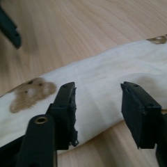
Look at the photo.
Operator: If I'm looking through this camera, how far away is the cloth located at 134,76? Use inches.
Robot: Approx. 5.1 inches.
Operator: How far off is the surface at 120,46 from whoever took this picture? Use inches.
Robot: Approx. 6.2 inches.
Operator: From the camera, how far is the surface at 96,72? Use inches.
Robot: Approx. 5.7 inches.
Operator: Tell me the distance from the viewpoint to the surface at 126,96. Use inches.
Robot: Approx. 3.4 inches.
